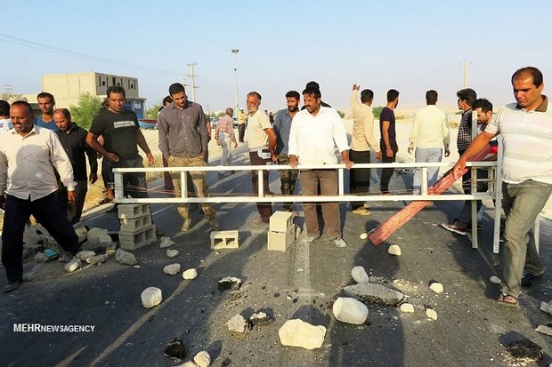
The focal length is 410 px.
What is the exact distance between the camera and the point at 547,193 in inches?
143

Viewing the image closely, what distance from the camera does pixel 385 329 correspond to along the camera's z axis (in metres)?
3.34

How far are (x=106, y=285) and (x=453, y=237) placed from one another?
4.58 metres

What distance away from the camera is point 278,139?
704cm

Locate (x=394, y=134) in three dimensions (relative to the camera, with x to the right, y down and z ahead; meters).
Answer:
(2.15, -0.89, 7.36)

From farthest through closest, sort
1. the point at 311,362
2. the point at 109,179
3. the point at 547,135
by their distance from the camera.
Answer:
the point at 109,179 > the point at 547,135 > the point at 311,362

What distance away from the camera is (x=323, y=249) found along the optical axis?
5.34m

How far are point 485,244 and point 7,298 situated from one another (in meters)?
5.66

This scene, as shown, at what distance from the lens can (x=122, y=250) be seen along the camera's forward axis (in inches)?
208

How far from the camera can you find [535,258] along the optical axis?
4.14m

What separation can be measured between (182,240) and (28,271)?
1922 millimetres

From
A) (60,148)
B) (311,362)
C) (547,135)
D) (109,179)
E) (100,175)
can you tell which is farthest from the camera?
(100,175)

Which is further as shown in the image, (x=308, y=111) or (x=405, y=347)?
(x=308, y=111)

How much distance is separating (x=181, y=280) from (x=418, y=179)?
4.74 m

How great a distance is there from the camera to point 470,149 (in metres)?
4.22

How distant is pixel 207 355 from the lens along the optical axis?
296 centimetres

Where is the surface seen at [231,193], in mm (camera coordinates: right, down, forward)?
(-1081, 235, 9773)

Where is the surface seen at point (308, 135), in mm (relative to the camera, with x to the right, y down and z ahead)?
(437, -647, 5469)

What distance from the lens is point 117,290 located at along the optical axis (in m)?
4.29

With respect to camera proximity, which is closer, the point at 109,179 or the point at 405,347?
the point at 405,347

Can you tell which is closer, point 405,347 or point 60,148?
point 405,347

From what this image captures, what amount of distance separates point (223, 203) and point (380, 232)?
3.96 m

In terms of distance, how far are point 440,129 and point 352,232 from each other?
7.78 feet
